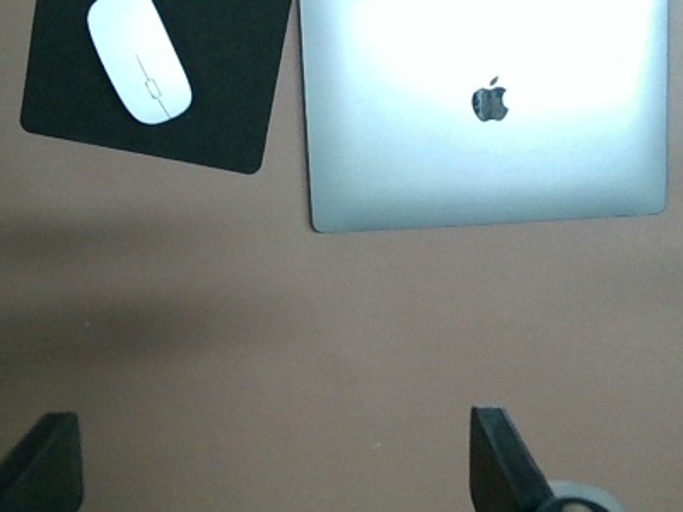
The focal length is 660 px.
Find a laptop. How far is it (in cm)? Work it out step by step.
Position in the image: (477, 98)
Endpoints: (306, 105), (666, 88)
Span in pixels = √((666 - 306)² + (105 - 88)²) = 360 px
Physical span ≈ 30.0 cm
Depth = focal length × physical span / span in pixels = 660 × 30.0 / 360 = 55.0 cm
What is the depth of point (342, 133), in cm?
54.8
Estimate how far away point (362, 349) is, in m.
0.58
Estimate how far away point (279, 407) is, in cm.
58.1
